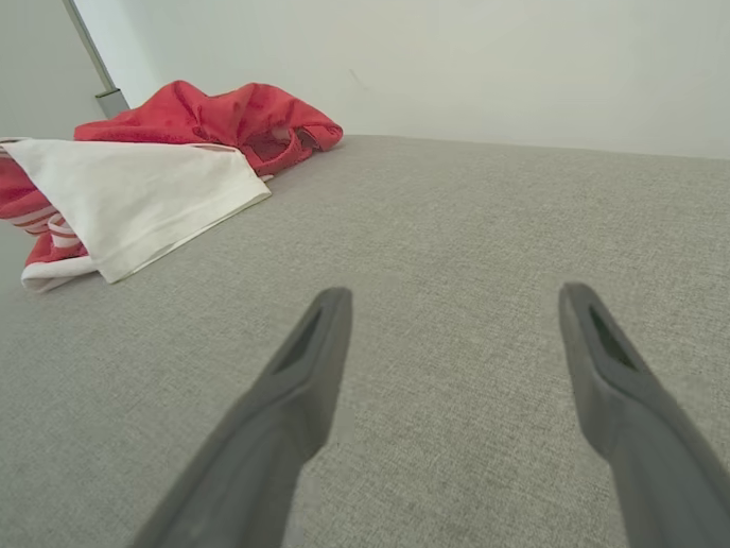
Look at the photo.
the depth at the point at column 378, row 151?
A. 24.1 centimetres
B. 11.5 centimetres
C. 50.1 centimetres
C
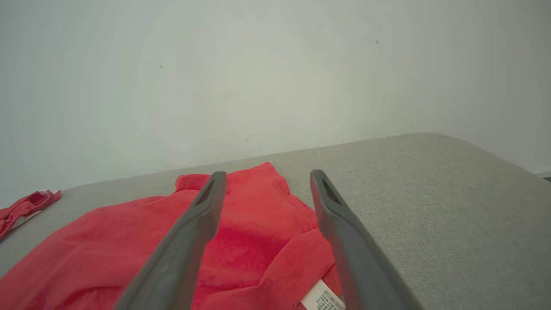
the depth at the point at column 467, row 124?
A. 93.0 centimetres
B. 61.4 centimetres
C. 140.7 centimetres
B
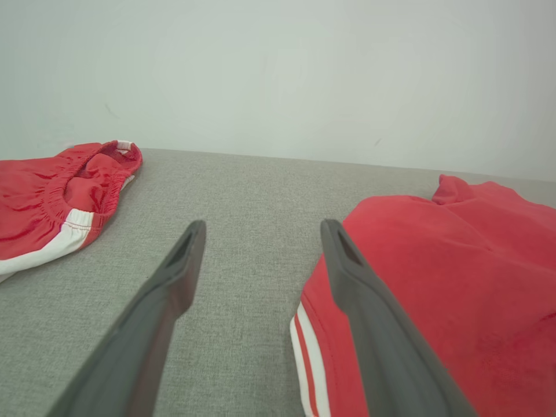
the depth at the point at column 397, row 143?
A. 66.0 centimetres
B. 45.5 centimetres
A
